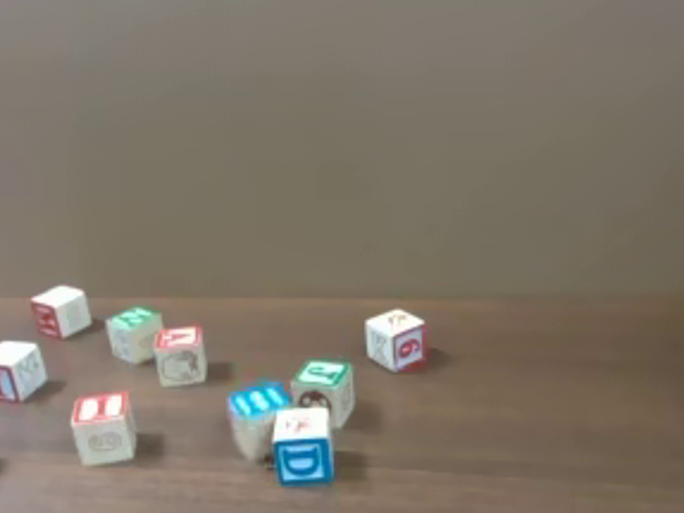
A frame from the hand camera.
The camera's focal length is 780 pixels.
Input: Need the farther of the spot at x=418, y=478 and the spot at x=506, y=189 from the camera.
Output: The spot at x=506, y=189.
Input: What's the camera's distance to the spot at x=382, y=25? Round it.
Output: 57 centimetres.
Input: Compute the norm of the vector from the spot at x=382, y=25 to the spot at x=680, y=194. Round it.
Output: 25 centimetres.
